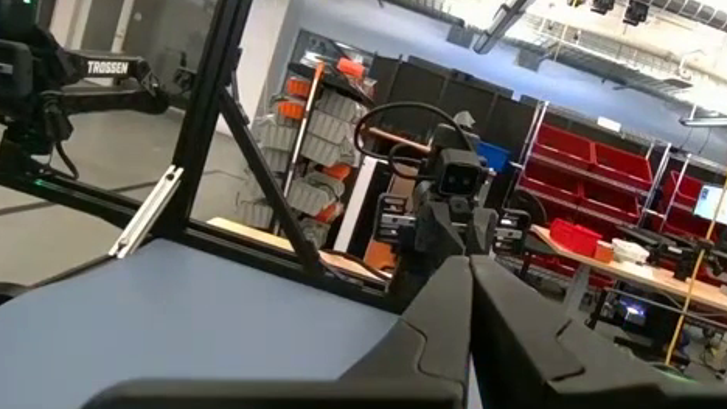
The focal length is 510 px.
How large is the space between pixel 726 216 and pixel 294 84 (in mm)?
2545

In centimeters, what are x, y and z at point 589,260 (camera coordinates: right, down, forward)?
(103.3, 25.6, 221.6)

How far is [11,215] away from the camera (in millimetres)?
2719

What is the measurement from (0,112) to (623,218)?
371.7cm

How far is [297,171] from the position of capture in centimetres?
252.1

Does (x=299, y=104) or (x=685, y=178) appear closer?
(x=299, y=104)

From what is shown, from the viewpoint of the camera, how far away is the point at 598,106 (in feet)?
13.213

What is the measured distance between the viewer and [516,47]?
13.590ft

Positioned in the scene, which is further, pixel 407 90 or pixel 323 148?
pixel 407 90

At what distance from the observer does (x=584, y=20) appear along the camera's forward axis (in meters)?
3.637

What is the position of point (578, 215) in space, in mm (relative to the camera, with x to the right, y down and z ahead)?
(1583, 80, 3569)

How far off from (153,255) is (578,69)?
4144mm

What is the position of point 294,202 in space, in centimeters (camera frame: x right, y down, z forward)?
(-33.1, -1.1, 253.6)

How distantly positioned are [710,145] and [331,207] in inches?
130.21

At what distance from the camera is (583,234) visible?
7.395ft

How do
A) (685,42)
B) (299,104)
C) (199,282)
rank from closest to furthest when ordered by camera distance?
(199,282)
(299,104)
(685,42)

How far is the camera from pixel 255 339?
0.549 metres

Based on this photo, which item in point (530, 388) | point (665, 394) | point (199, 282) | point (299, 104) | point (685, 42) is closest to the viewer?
point (665, 394)

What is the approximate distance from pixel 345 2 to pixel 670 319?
11.621 ft

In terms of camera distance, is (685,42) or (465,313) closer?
(465,313)

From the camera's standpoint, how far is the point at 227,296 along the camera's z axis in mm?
626

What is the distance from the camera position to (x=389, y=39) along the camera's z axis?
4338mm

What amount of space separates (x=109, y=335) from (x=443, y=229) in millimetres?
326
